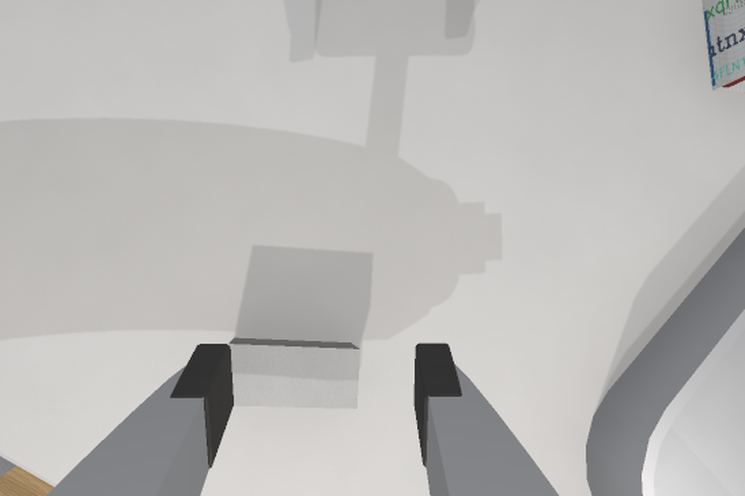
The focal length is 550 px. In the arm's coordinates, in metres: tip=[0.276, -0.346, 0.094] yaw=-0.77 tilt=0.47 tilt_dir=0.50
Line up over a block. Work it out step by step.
Block: at (294, 373)
Going straight down, the gripper lands at: (309, 349)
Gap right in the image: about -0.006 m
Gap up in the image: about -0.008 m
Image right, in the arm's axes = (cos(yaw), sin(yaw)) = (cos(-0.77), sin(-0.77)) = (0.718, -0.696)
Image up, in the arm's axes = (-sin(yaw), cos(yaw)) = (0.696, 0.718)
Move = gap right * image right + gap up * image up = -0.006 * (0.718, -0.696) + (-0.008) * (0.696, 0.718) = (-0.010, -0.002) m
Target = tip + move = (0.276, -0.346) + (-0.010, -0.002) = (0.266, -0.348) m
Length of the move = sqrt((-0.010)^2 + (-0.002)^2) = 0.010 m
Lined up already (within 0.02 m)? 0.010 < 0.02, so yes
